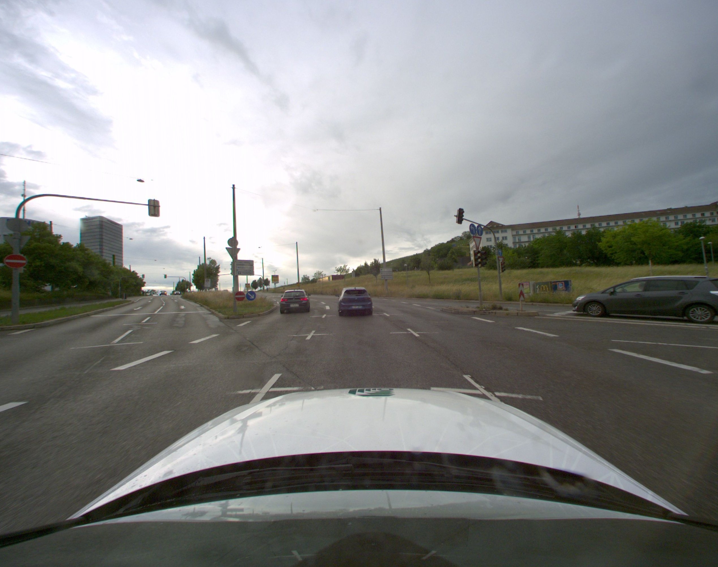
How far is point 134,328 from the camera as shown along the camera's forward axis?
38.9 ft

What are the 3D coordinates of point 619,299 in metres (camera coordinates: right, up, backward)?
(10.36, -0.61, -10.58)

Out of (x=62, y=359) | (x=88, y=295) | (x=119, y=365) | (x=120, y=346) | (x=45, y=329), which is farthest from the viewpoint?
(x=88, y=295)

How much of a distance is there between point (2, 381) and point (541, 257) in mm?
84345

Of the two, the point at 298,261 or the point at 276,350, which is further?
the point at 298,261

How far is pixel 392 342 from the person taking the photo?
723 cm

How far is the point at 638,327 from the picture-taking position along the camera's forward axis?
8.01 meters

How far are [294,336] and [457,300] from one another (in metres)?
18.3

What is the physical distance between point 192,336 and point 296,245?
2270 inches

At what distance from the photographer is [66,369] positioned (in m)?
5.77

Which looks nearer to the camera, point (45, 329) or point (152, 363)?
point (152, 363)

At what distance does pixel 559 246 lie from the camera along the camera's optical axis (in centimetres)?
6228

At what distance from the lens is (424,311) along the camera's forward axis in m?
14.9

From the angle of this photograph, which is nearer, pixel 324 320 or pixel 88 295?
pixel 324 320

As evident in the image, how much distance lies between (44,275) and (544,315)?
58.2 m

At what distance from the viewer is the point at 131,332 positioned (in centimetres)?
1069

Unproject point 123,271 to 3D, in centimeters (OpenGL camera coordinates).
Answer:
(-6664, 335, -8020)

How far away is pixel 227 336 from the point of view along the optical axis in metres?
9.48

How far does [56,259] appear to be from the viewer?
41.3 m

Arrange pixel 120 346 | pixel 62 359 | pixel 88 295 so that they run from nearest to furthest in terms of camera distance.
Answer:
pixel 62 359 → pixel 120 346 → pixel 88 295

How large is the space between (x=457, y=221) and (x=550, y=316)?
9466 millimetres

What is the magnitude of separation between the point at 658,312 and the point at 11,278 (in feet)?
183

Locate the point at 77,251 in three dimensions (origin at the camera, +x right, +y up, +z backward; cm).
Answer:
(-4865, 552, -4922)
